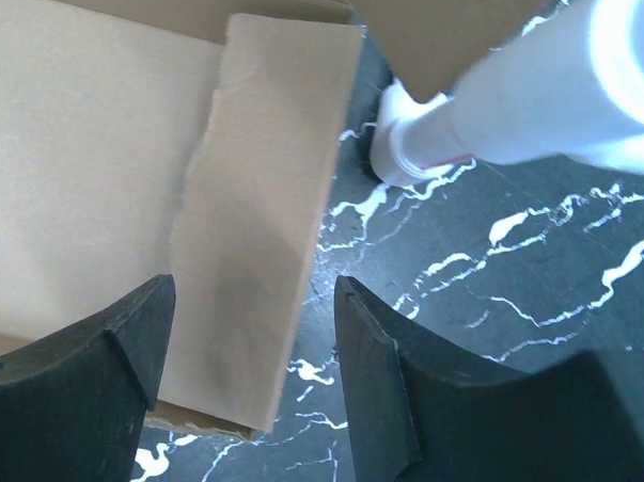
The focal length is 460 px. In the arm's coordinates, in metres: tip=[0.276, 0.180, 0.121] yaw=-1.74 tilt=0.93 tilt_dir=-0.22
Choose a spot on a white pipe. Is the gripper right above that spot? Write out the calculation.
White pipe: at (599, 92)
Spot straight below the gripper: (248, 277)
Error right in the image ≈ 0.066 m
Error up in the image ≈ 0.040 m
Image right, in the arm's axes = (cos(yaw), sin(yaw)) = (cos(-1.74), sin(-1.74)) = (-0.168, -0.986)
Image up, in the arm's axes = (-sin(yaw), cos(yaw)) = (0.986, -0.168)
Move = error right × image right + error up × image up = 0.066 × (-0.168, -0.986) + 0.040 × (0.986, -0.168) = (0.028, -0.072) m
Target = tip + move = (0.276, 0.180) + (0.028, -0.072) = (0.304, 0.108) m
Length of the move = √(0.028² + (-0.072)²) = 0.077 m
Lined up (within 0.02 m)? 0.077 ≥ 0.02, so no
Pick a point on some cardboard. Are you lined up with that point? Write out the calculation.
Cardboard: at (49, 170)
Spot straight below the gripper: (248, 277)
Error right in the image ≈ -0.107 m
Error up in the image ≈ 0.057 m
Image right, in the arm's axes = (cos(yaw), sin(yaw)) = (cos(-1.74), sin(-1.74)) = (-0.168, -0.986)
Image up, in the arm's axes = (-sin(yaw), cos(yaw)) = (0.986, -0.168)
Move = error right × image right + error up × image up = -0.107 × (-0.168, -0.986) + 0.057 × (0.986, -0.168) = (0.074, 0.096) m
Target = tip + move = (0.276, 0.180) + (0.074, 0.096) = (0.350, 0.276) m
Length of the move = √(0.074² + 0.096²) = 0.121 m
Lined up (within 0.02 m)? 0.121 ≥ 0.02, so no
